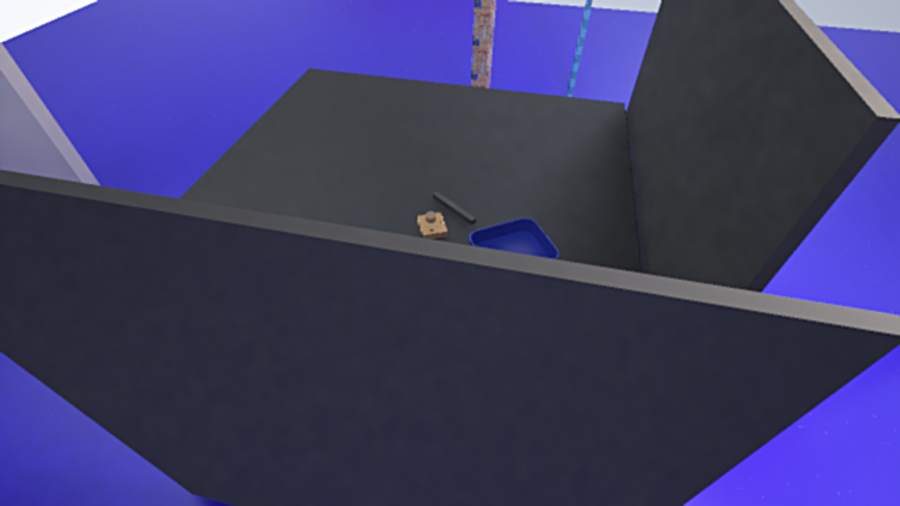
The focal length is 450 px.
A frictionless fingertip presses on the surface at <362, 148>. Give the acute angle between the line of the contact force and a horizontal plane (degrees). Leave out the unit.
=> 90
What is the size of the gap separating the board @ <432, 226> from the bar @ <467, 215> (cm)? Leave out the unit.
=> 3.8
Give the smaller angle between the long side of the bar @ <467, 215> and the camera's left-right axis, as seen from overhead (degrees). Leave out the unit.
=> 47
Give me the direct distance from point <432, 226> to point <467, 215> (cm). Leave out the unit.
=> 9.7
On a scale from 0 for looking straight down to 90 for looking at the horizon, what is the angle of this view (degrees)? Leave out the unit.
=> 44
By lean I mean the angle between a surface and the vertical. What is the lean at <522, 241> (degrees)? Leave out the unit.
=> 90
